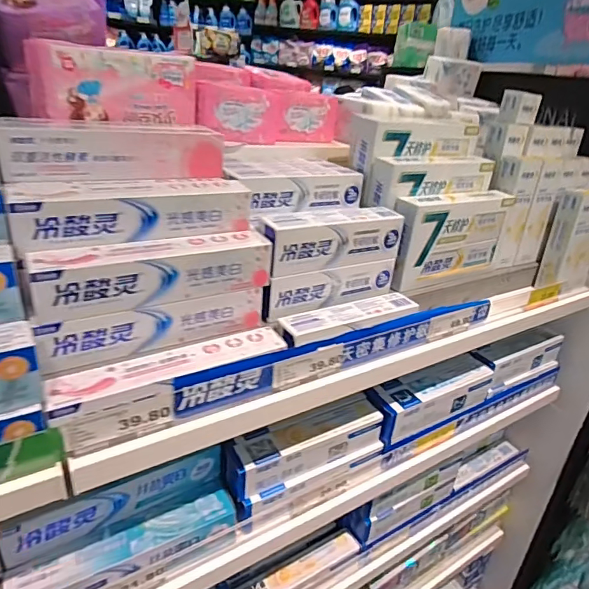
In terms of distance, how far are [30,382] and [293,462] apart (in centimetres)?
34.5

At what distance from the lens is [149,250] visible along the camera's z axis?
44.4 centimetres

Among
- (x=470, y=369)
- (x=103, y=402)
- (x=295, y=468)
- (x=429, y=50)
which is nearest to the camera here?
(x=103, y=402)

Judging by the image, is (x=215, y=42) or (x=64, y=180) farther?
(x=215, y=42)

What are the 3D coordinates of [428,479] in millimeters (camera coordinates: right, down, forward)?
(240, 329, 802)

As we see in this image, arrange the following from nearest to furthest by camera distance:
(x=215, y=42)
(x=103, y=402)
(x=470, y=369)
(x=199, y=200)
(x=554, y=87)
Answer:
(x=103, y=402) → (x=199, y=200) → (x=470, y=369) → (x=554, y=87) → (x=215, y=42)

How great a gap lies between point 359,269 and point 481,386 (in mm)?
369

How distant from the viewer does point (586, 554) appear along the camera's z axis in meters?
1.093

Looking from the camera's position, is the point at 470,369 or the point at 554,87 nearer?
the point at 470,369

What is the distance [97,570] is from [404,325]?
0.441 m

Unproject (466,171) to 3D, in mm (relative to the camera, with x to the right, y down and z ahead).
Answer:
(261, -187, 666)

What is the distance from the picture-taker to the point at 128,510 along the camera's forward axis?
542mm

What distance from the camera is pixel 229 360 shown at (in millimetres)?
456

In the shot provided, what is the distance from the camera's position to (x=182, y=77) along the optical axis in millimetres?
585

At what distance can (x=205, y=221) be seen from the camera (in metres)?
0.486

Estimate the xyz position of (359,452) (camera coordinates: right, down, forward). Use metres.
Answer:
(0.097, 0.231, 0.663)

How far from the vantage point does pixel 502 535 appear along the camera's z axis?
3.661 ft

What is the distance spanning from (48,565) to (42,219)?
1.182 feet

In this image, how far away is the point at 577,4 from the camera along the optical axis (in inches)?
29.71

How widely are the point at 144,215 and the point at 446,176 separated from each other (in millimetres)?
433

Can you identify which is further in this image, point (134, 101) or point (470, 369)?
point (470, 369)

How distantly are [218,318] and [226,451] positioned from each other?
0.648ft

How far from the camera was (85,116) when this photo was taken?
0.532 metres
